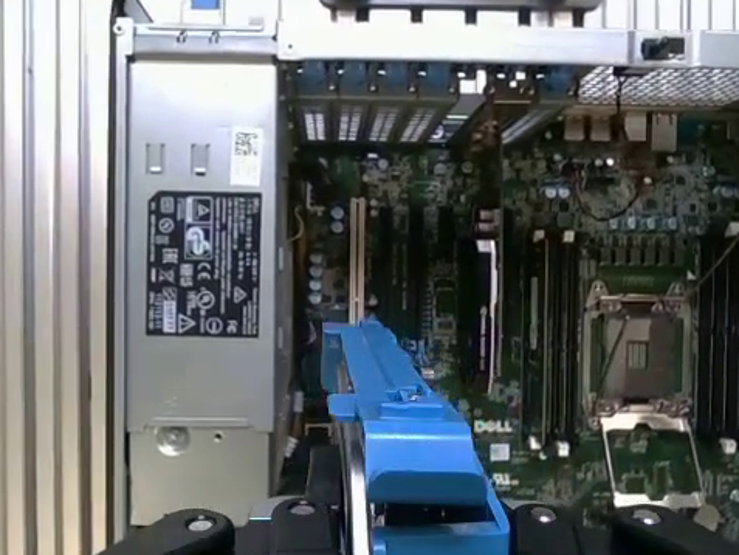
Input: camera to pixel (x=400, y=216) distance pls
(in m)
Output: 0.416 m
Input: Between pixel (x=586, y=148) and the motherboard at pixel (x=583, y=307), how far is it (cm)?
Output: 10.9 cm
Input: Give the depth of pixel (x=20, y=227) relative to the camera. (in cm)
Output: 42.1 cm
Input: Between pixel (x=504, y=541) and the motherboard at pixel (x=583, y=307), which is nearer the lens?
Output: Pixel (x=504, y=541)
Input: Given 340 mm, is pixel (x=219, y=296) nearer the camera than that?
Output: Yes
